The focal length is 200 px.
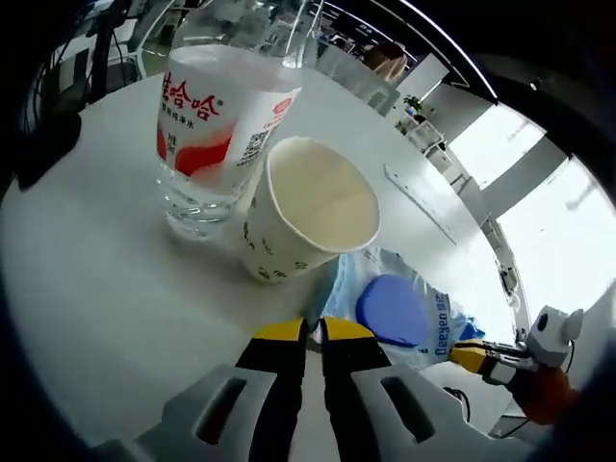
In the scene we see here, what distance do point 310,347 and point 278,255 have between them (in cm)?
8.3

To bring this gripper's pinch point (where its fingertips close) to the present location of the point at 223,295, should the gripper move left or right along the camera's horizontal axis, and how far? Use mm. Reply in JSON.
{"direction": "left", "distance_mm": 55}

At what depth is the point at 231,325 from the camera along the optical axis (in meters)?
0.109

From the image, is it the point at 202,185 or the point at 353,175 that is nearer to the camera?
the point at 202,185

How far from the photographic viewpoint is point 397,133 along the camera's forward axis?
74.3cm

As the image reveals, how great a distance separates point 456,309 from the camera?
0.236 m

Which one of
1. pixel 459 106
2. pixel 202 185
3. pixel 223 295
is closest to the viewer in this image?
pixel 202 185

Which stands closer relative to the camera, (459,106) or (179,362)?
(179,362)

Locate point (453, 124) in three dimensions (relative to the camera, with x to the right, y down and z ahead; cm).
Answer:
(325.7, -243.0, 342.4)

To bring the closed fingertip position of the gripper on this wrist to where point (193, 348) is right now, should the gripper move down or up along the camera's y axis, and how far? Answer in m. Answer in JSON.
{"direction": "down", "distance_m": 0.019}

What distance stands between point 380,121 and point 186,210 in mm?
768

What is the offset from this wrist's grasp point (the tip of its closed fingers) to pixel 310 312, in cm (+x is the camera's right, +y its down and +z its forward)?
(0.0, 1.2, 2.0)

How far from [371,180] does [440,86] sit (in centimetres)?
713.0

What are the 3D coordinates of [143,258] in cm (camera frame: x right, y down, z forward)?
(-10.9, 1.9, 9.5)

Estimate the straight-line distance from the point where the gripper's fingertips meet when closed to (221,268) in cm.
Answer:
6.4

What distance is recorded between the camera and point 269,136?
8.0 centimetres

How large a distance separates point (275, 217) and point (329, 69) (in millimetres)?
994

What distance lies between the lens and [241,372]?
0.057 metres

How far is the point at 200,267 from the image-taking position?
0.117 m

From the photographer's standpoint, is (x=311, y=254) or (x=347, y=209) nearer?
(x=311, y=254)

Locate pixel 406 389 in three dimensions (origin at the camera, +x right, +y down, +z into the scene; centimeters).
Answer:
(2.9, 5.0, 4.3)

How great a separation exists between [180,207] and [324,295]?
0.388 feet

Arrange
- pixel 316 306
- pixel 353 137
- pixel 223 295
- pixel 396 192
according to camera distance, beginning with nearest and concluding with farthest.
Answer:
pixel 223 295 < pixel 316 306 < pixel 396 192 < pixel 353 137

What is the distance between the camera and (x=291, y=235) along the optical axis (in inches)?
2.97

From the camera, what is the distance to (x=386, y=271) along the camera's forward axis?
204mm

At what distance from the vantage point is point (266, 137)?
0.254ft

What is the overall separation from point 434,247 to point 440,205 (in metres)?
0.253
